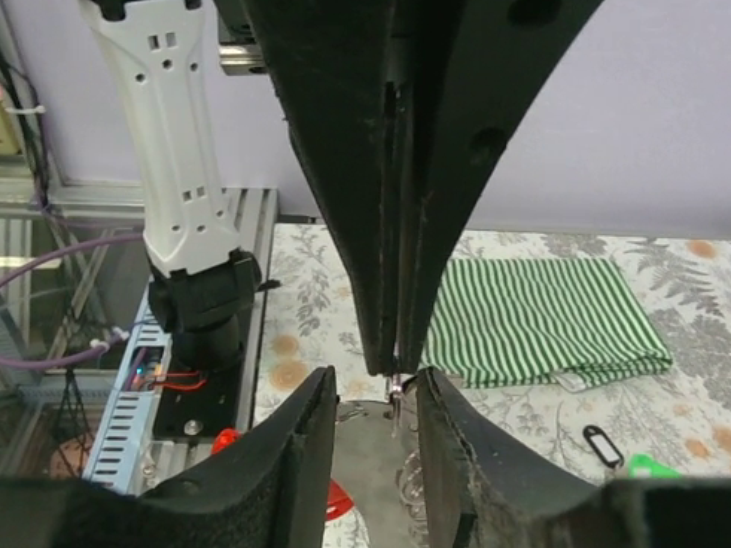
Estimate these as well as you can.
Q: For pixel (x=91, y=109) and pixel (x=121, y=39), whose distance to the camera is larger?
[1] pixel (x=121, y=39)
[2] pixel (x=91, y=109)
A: [2] pixel (x=91, y=109)
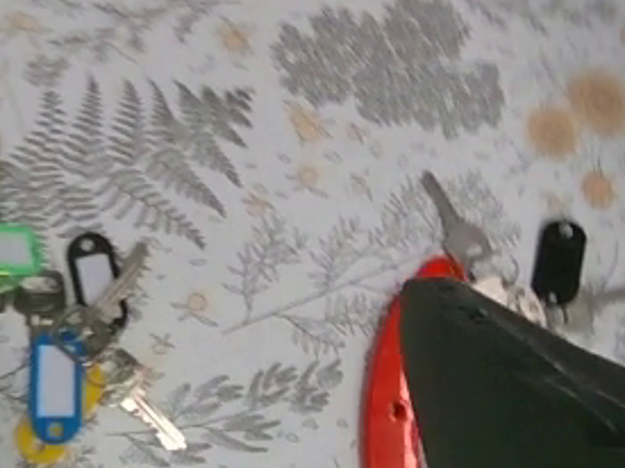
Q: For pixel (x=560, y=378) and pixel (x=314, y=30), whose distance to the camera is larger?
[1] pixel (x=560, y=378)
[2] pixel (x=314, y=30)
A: [2] pixel (x=314, y=30)
